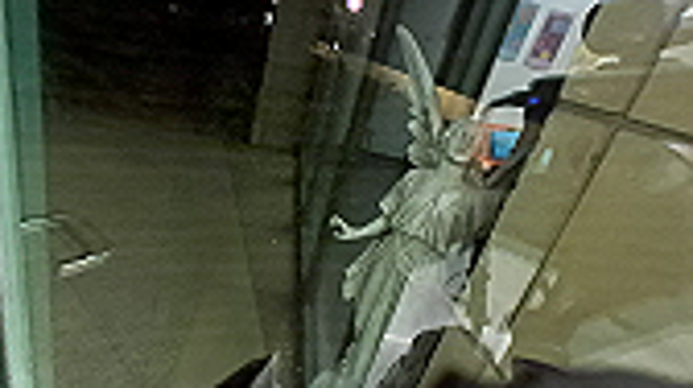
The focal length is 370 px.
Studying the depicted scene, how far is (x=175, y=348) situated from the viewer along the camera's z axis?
5.180 ft

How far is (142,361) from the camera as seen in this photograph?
153.8cm

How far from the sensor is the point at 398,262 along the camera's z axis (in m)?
0.973

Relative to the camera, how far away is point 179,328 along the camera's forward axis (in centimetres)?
160.6

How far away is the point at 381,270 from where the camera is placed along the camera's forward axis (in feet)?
3.353

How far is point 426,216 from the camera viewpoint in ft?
3.063

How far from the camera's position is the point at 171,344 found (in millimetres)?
1579
